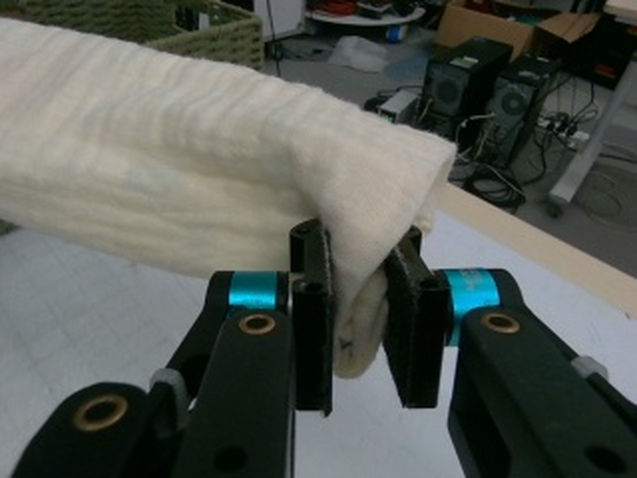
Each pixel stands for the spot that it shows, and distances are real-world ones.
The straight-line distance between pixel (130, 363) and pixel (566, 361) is 27.1 cm.
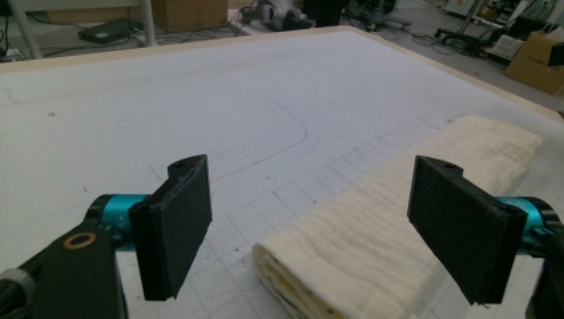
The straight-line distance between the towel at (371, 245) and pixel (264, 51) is 34.1 cm.
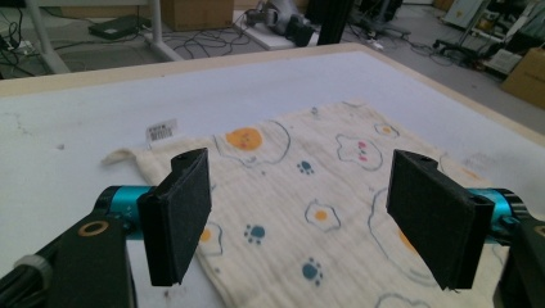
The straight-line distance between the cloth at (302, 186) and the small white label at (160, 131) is 14.1 cm.
